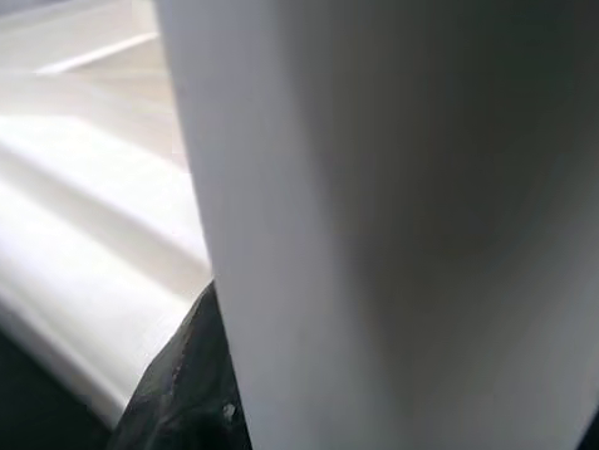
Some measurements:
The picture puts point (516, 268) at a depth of 6 centimeters.
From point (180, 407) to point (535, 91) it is 5 centimeters.
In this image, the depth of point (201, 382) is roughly 6 centimeters.
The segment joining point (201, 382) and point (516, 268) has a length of 4 centimeters.
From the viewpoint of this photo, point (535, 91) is 4 centimeters away.
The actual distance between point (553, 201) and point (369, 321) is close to 3 centimeters.
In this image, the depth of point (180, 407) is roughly 6 centimeters.
